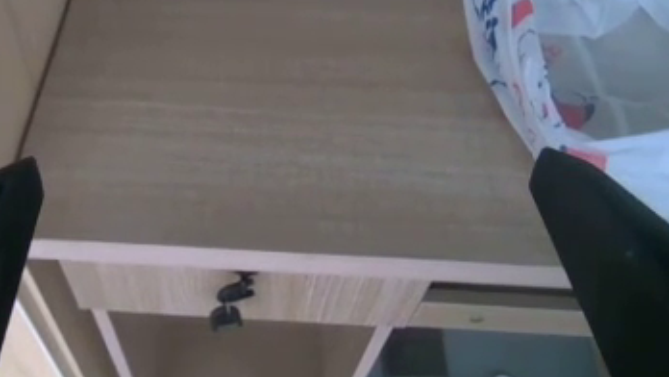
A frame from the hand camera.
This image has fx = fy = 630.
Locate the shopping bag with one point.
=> 648,37
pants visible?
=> no
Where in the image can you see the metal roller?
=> no metal roller in this image
